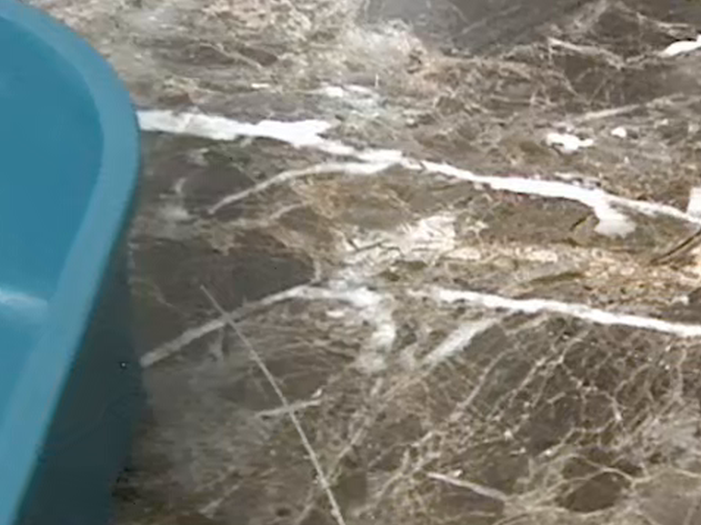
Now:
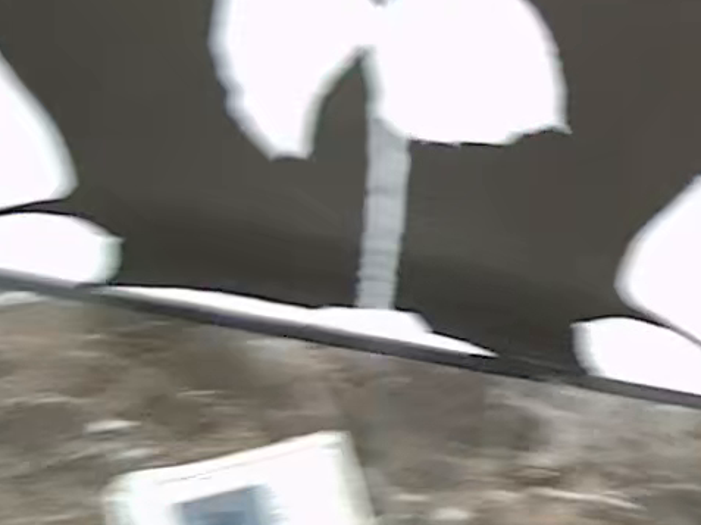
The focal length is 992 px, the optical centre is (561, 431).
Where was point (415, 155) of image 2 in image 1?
out of view
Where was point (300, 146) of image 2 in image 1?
out of view
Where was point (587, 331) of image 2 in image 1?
out of view
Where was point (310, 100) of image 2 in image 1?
out of view
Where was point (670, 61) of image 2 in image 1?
out of view
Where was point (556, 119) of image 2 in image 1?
out of view
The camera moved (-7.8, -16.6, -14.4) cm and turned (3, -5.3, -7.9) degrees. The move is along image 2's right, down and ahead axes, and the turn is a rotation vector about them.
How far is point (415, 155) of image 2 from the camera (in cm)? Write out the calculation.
In image 1: out of view, so can't triangulate
Depth ≈ 46.0 cm
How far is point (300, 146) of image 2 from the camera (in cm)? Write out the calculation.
In image 1: out of view, so can't triangulate
Depth ≈ 46.2 cm
